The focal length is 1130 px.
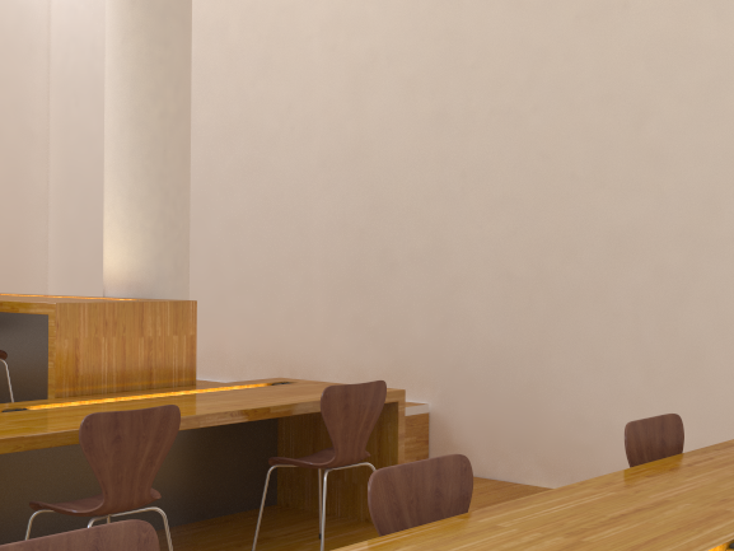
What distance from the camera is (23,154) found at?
336 inches

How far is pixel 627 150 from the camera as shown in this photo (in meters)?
5.67

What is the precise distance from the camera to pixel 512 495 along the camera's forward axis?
5706 mm

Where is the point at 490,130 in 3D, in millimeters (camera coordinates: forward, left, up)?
(6180, -672, 791)

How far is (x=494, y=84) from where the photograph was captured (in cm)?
616

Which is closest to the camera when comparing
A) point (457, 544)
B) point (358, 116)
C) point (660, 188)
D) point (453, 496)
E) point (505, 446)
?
point (457, 544)

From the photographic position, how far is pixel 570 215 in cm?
587

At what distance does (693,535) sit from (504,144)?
404 cm

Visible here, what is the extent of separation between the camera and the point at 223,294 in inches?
295

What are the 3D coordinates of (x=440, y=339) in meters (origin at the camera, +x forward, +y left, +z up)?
(6.38, -0.42, -0.36)

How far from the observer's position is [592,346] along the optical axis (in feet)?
19.0

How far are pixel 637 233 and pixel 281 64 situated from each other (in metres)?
2.68

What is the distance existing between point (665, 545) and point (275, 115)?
5374 millimetres

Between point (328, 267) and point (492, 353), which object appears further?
point (328, 267)

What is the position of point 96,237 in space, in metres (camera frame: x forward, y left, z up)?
(8.35, 2.02, 0.28)

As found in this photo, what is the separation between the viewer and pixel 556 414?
591 cm

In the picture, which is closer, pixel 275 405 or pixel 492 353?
pixel 275 405

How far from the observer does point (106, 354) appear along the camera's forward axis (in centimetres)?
466

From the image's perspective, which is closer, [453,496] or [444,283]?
[453,496]

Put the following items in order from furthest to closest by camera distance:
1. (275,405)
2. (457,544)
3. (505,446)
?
(505,446) → (275,405) → (457,544)

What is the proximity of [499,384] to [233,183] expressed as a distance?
2.39 meters

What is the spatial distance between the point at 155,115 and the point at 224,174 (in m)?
2.06

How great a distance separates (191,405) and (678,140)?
2.74 m
